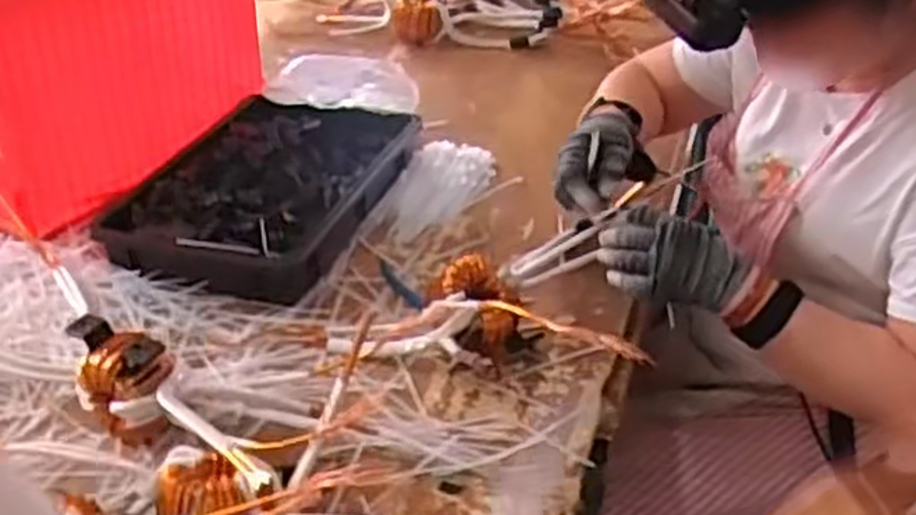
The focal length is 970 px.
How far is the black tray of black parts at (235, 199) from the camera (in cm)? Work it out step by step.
Endpoints: (91, 235), (420, 120)
Actual span ≈ 40.7 cm
Apparent span = √((420 − 91)² + (235 − 120)²) = 349 px
Distance from the camera = focal length × actual span / apparent span = 970 × 40.7 / 349 = 113.1 cm
